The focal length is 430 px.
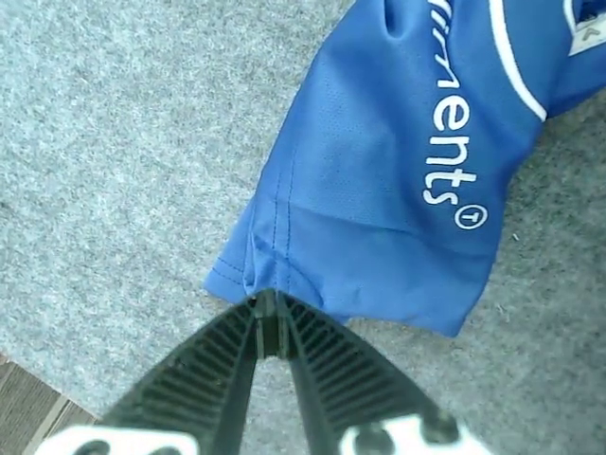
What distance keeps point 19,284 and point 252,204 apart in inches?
5.58

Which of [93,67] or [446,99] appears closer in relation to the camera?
[446,99]

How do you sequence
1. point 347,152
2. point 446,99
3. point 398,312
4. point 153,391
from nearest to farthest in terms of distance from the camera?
point 153,391, point 446,99, point 347,152, point 398,312

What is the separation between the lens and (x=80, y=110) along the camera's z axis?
214 millimetres

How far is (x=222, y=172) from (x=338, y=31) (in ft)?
0.286

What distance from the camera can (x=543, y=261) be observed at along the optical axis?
0.684ft

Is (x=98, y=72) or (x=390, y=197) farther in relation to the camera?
(x=98, y=72)

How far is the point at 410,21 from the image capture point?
0.480 ft

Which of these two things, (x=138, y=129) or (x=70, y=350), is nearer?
(x=138, y=129)

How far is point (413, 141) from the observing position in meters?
0.162

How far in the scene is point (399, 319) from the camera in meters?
0.202

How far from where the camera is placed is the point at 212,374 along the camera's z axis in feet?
0.306

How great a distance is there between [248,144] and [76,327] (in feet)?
0.461

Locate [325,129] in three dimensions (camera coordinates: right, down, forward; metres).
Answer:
(0.010, -0.041, 0.178)

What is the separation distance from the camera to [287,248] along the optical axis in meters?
0.198

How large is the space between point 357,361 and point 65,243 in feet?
0.632

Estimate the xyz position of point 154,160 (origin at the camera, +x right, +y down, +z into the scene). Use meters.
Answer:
(-0.074, -0.034, 0.216)

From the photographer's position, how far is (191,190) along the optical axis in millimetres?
217

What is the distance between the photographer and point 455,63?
15.8cm

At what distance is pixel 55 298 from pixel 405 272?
0.188 meters

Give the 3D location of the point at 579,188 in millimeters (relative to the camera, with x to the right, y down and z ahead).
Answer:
(130, -19, 201)

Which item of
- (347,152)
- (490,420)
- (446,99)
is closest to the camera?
(446,99)

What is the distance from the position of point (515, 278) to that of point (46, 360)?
0.257 m
